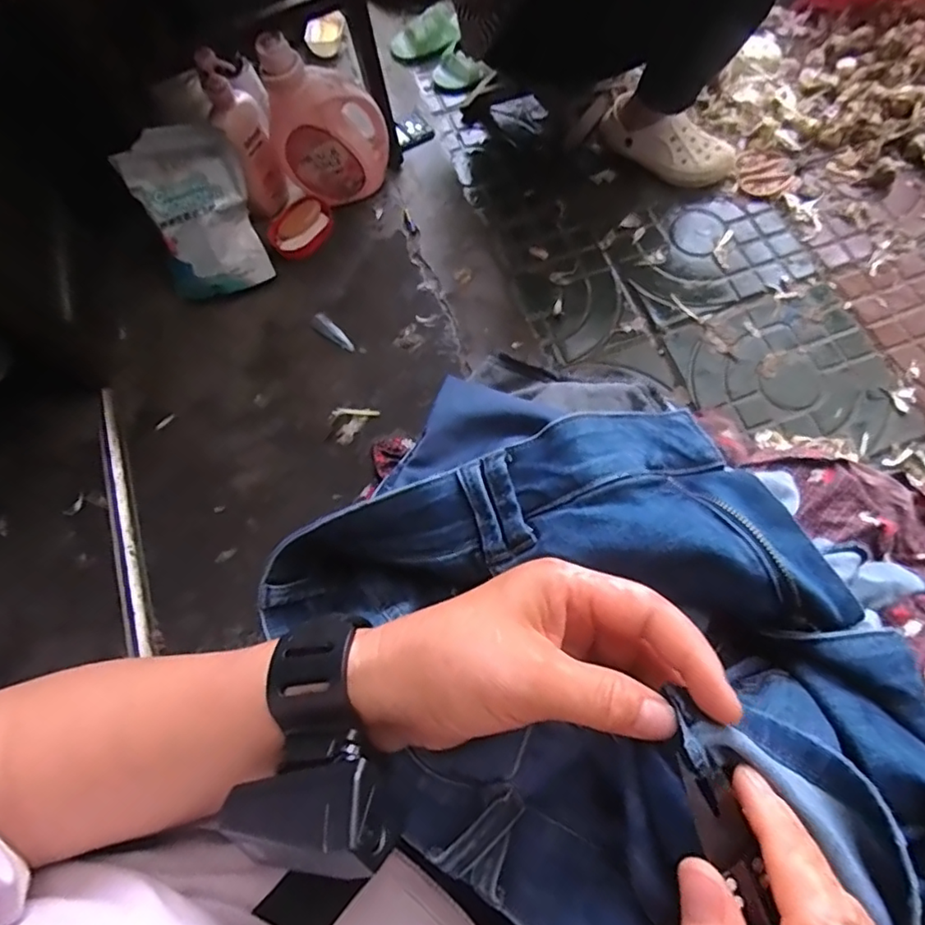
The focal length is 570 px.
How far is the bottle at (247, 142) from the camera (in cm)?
88.5
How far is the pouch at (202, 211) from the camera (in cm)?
88.2
